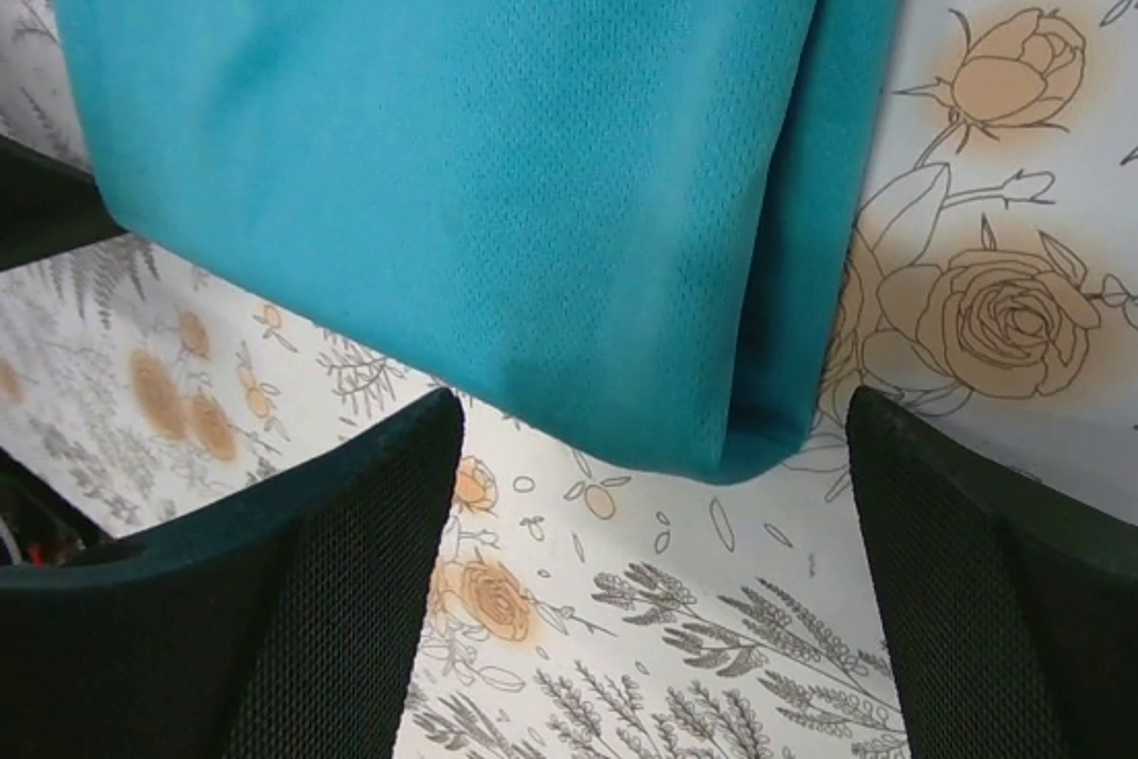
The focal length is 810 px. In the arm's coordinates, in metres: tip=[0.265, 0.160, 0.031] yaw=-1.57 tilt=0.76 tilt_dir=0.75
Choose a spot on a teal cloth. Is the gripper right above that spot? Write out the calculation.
Teal cloth: pixel (501, 85)
Where the gripper would land: (652, 406)
Gap right in the image ≈ -0.036 m
Gap up in the image ≈ 0.055 m
Image right, in the arm's axes = (cos(yaw), sin(yaw)) = (cos(-1.57), sin(-1.57)) = (0.001, -1.000)
Image up, in the arm's axes = (-sin(yaw), cos(yaw)) = (1.000, 0.001)
Move = gap right × image right + gap up × image up = -0.036 × (0.001, -1.000) + 0.055 × (1.000, 0.001) = (0.055, 0.036) m
New position = tip + move = (0.265, 0.160) + (0.055, 0.036) = (0.320, 0.196) m
Distance to move = √(0.055² + 0.036²) = 0.066 m
Lined up (within 0.02 m)? 0.066 ≥ 0.02, so no
